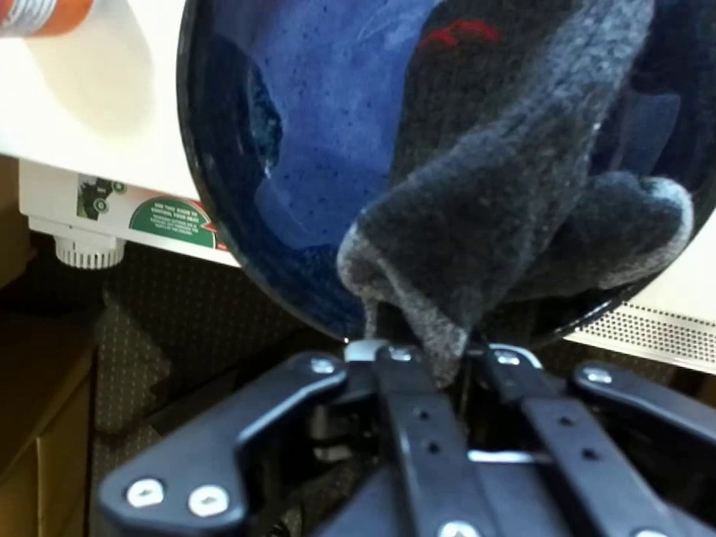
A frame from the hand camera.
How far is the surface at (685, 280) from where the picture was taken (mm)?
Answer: Roughly 275 millimetres
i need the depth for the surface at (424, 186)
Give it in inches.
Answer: Roughly 5.4 inches
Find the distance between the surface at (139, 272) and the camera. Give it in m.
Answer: Roughly 1.147 metres
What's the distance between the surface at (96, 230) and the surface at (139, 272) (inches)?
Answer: Roughly 29.3 inches
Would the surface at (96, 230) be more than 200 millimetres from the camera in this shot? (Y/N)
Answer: Y
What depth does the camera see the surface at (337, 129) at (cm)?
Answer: Roughly 23.1 centimetres
